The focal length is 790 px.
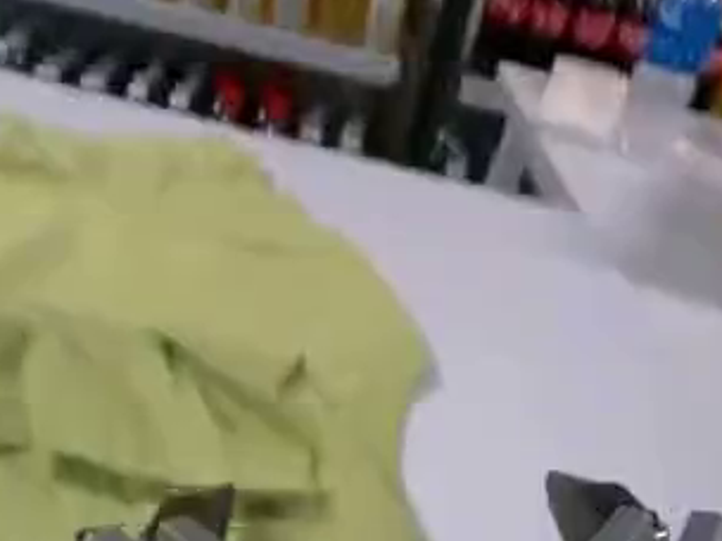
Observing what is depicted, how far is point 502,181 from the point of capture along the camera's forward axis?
1156 millimetres

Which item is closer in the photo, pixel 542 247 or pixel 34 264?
pixel 34 264

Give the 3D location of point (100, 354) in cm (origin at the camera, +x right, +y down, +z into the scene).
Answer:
(-9.6, 3.1, 28.9)

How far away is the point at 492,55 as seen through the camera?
4.209ft

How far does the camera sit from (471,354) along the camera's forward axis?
0.374 meters

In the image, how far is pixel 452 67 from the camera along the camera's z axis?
1.181 meters

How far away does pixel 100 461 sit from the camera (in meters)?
0.249

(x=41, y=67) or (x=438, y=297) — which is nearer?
(x=438, y=297)

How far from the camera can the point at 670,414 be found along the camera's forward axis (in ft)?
1.205

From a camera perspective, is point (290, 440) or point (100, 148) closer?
point (290, 440)

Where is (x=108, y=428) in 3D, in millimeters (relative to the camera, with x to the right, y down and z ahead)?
(-85, 53, 261)

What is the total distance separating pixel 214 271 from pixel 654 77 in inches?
22.77

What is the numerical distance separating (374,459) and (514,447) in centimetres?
6.5

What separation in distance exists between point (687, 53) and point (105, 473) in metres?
0.717

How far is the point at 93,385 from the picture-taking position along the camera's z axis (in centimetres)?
27.5

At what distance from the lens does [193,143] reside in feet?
1.661

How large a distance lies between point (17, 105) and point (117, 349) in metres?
0.299
